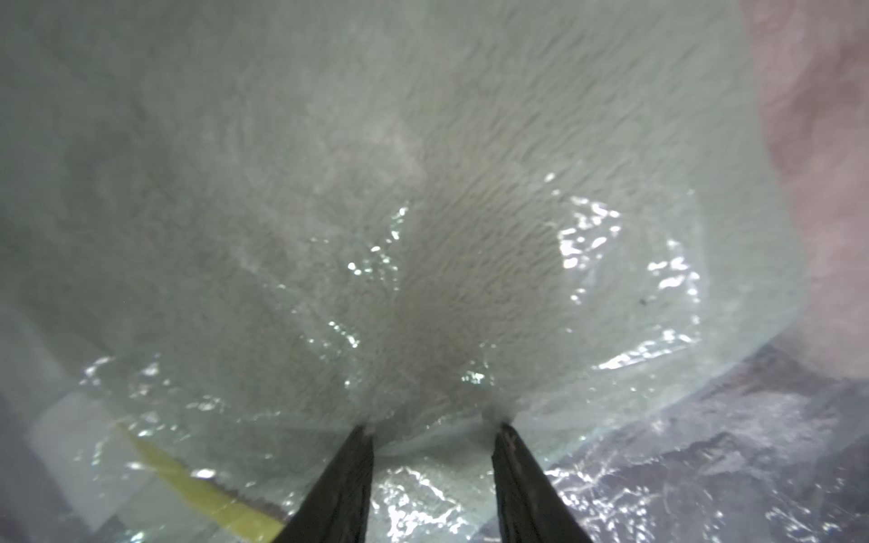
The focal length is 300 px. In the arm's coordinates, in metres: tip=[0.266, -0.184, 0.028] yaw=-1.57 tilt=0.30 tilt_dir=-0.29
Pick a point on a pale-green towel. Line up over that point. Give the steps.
Pale-green towel: at (424, 188)
Going straight down, the gripper lands at: (432, 434)
Gap right in the image ≈ -0.003 m
Gap up in the image ≈ 0.071 m
Image right, in the arm's axes = (cos(yaw), sin(yaw)) = (cos(-1.57), sin(-1.57)) = (0.001, -1.000)
Image up, in the arm's axes = (-sin(yaw), cos(yaw)) = (1.000, 0.001)
Move = gap right * image right + gap up * image up = -0.003 * (0.001, -1.000) + 0.071 * (1.000, 0.001) = (0.071, 0.003) m
Target = tip + move = (0.266, -0.184) + (0.071, 0.003) = (0.337, -0.181) m
Distance to move = sqrt(0.071^2 + 0.003^2) = 0.071 m
Already lined up (within 0.02 m)? 0.071 >= 0.02, so no
